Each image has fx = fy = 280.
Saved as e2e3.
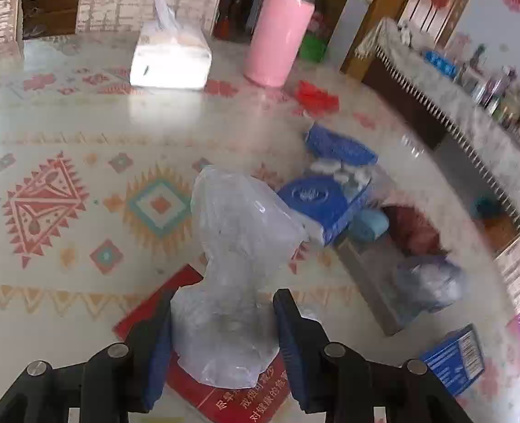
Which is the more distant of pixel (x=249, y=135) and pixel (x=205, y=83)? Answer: pixel (x=205, y=83)
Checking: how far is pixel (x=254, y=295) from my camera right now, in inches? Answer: 4.3
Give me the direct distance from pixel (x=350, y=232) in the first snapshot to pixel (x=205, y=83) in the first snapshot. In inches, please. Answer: 10.7
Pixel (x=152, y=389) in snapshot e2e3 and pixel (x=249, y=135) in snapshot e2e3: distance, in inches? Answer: 10.5
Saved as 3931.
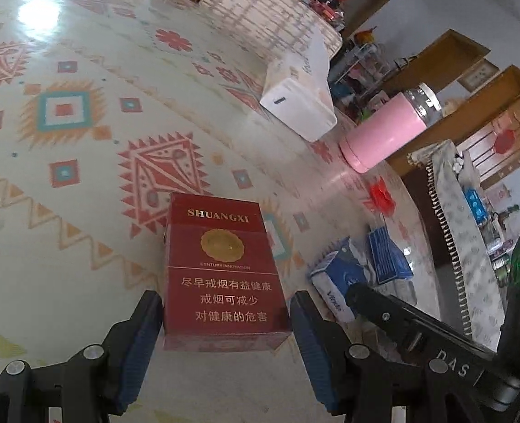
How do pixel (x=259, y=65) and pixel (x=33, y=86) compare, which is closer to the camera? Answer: pixel (x=33, y=86)
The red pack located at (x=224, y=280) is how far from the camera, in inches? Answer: 4.9
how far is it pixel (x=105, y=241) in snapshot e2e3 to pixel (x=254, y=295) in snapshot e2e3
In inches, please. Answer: 4.5
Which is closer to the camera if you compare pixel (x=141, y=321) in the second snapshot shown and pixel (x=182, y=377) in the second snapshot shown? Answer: pixel (x=141, y=321) in the second snapshot shown
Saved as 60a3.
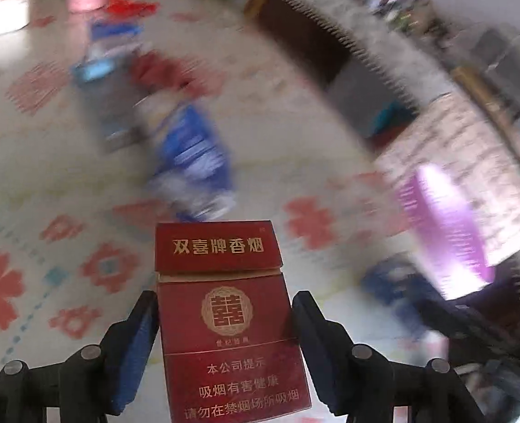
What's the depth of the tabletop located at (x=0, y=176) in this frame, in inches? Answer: 5.6
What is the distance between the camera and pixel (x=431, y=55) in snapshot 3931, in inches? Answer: 110.8
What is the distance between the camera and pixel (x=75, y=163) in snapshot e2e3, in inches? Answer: 7.7
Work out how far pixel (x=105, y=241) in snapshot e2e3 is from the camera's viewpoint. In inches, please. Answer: 6.5
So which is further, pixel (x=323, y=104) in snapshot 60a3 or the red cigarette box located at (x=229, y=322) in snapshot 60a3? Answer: pixel (x=323, y=104) in snapshot 60a3
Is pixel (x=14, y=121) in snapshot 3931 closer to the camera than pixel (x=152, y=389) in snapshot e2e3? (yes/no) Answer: no
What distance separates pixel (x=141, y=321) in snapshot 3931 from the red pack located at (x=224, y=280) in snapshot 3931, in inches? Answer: 1.8
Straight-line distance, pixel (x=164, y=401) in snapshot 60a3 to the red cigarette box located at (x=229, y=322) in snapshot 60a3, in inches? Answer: 3.0
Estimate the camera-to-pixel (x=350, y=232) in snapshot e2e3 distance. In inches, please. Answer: 8.5
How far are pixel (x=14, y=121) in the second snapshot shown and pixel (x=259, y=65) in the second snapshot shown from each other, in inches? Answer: 15.4
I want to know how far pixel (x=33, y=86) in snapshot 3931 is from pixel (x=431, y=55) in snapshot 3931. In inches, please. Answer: 163.8
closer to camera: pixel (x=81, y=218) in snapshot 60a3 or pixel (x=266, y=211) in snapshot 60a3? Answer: pixel (x=81, y=218) in snapshot 60a3
